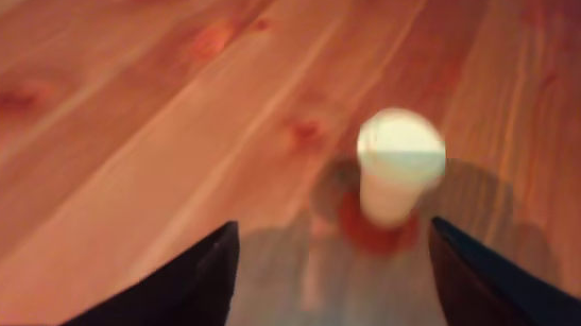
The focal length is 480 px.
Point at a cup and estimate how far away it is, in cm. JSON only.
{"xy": [399, 148], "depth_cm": 20.3}
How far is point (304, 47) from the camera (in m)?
0.314
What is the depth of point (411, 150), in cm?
20.3
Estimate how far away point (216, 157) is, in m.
0.241
